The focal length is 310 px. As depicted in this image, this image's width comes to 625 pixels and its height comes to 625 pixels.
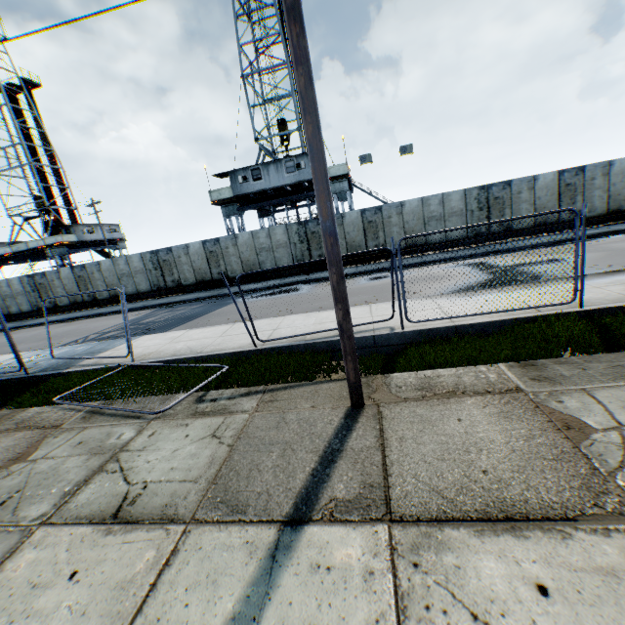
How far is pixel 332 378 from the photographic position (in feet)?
20.3

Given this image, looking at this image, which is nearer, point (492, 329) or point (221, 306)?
point (492, 329)

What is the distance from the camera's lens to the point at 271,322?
34.2ft

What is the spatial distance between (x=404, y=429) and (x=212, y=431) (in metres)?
2.87

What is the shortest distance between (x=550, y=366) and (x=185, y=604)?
547 cm

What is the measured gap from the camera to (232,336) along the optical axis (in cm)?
970

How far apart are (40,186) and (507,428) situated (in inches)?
1899

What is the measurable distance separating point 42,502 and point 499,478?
5.42m

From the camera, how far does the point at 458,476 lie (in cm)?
321

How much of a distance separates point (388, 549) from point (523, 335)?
5.20 metres

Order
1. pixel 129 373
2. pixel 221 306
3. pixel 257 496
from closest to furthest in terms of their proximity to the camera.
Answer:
1. pixel 257 496
2. pixel 129 373
3. pixel 221 306

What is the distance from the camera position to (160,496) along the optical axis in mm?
3699

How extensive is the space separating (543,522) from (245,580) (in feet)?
8.30

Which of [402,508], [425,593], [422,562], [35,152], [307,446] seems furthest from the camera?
[35,152]

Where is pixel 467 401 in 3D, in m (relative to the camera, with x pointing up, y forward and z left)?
(-1.25, 4.38, -2.17)

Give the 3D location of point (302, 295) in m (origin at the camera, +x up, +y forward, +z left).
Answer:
(0.82, 15.08, 0.49)

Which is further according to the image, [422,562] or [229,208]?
[229,208]

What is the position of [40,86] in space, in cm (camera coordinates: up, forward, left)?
(2706, 3741, 3256)

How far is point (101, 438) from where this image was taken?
17.1ft

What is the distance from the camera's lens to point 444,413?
4.21 m

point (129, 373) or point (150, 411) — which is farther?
point (129, 373)

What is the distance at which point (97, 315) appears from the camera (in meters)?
21.1

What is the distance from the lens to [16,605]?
2748 millimetres
